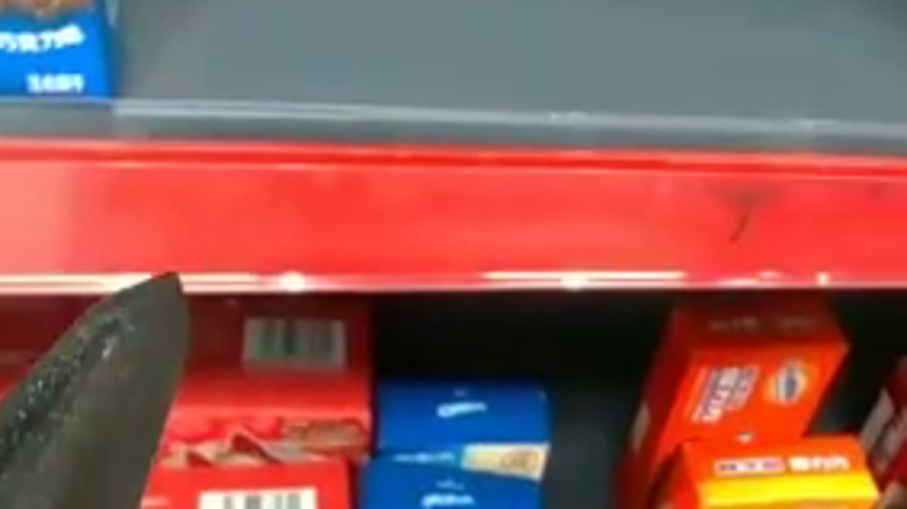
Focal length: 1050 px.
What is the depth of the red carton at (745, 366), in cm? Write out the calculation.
Physical span ≈ 14.7 cm
Endpoints: (632, 433), (831, 316)
Apparent span = √((831 - 632)² + (433 - 316)²) = 231 px
Depth = focal length × physical span / apparent span = 1050 × 14.7 / 231 = 66.8 cm
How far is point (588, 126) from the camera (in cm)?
30.9
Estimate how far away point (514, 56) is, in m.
0.326
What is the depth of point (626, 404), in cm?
79.8
